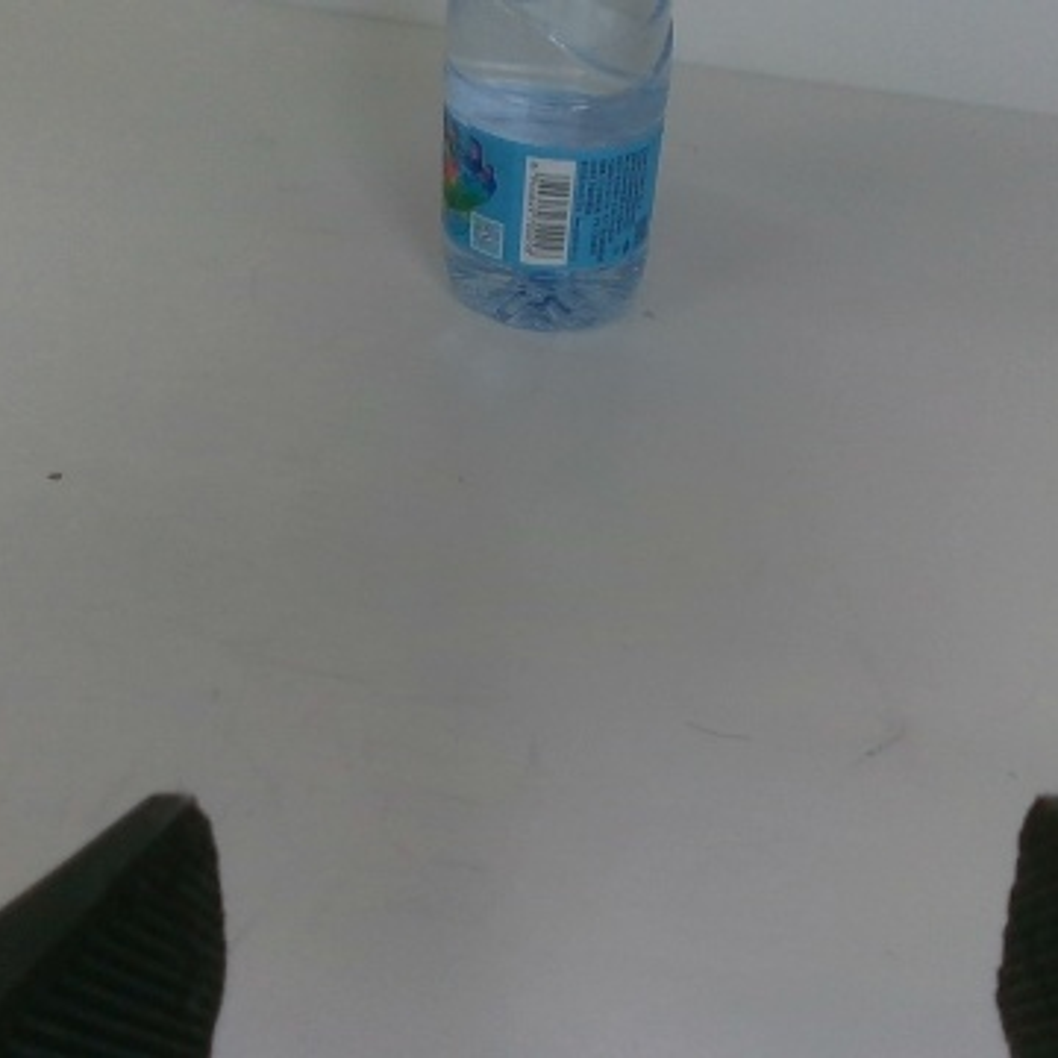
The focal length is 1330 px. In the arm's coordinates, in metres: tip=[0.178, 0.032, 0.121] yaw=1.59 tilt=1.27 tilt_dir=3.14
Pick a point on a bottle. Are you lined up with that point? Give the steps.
Bottle: pixel (556, 60)
Where the gripper would land if lowered straight down: below the image
Gap right in the image: about -0.005 m
Gap up in the image: about 0.287 m
Image right, in the arm's axes = (cos(yaw), sin(yaw)) = (cos(1.59), sin(1.59)) = (-0.019, 1.000)
Image up, in the arm's axes = (-sin(yaw), cos(yaw)) = (-1.000, -0.019)
Move = gap right * image right + gap up * image up = -0.005 * (-0.019, 1.000) + 0.287 * (-1.000, -0.019) = (-0.287, -0.010) m
Goal = tip + move = (0.178, 0.032) + (-0.287, -0.010) = (-0.109, 0.022) m
Distance to move = sqrt((-0.287)^2 + (-0.010)^2) = 0.287 m
Lined up (within 0.02 m)? 0.287 >= 0.02, so no
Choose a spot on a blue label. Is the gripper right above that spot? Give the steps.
Blue label: pixel (542, 204)
Where the gripper would land if lowered straight down: below the image
Gap right in the image: about -0.007 m
Gap up in the image: about 0.274 m
Image right, in the arm's axes = (cos(yaw), sin(yaw)) = (cos(1.59), sin(1.59)) = (-0.019, 1.000)
Image up, in the arm's axes = (-sin(yaw), cos(yaw)) = (-1.000, -0.019)
Move = gap right * image right + gap up * image up = -0.007 * (-0.019, 1.000) + 0.274 * (-1.000, -0.019) = (-0.274, -0.012) m
Goal = tip + move = (0.178, 0.032) + (-0.274, -0.012) = (-0.096, 0.020) m
Distance to move = sqrt((-0.274)^2 + (-0.012)^2) = 0.274 m
Lined up (within 0.02 m)? 0.274 >= 0.02, so no
